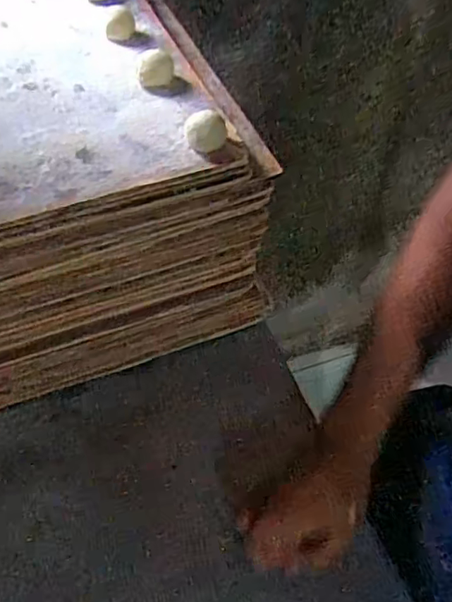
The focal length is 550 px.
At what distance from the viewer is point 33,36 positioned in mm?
546

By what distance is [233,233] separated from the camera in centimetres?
49.2

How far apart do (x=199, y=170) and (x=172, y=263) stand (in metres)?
0.093

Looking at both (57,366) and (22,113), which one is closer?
(22,113)

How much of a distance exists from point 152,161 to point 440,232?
0.241m

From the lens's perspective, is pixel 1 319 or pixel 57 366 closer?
pixel 1 319

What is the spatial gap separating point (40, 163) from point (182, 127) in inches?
4.62

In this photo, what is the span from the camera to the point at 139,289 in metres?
0.490

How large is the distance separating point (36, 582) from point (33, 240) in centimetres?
28.1

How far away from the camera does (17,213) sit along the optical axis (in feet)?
1.256

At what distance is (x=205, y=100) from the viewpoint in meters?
0.490

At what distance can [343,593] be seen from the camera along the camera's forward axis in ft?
1.391

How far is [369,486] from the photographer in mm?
466

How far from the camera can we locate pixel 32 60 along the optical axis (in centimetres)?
51.6

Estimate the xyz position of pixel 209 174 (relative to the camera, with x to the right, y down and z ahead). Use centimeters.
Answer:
(-1.5, -9.7, 43.0)

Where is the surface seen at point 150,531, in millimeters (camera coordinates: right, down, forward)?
(-66, 199, 459)

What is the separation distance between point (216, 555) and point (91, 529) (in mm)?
110

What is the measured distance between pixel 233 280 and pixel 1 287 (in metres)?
0.218

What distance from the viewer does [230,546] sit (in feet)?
1.486

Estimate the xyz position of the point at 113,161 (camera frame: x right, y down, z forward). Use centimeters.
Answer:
(-8.9, -10.9, 42.7)
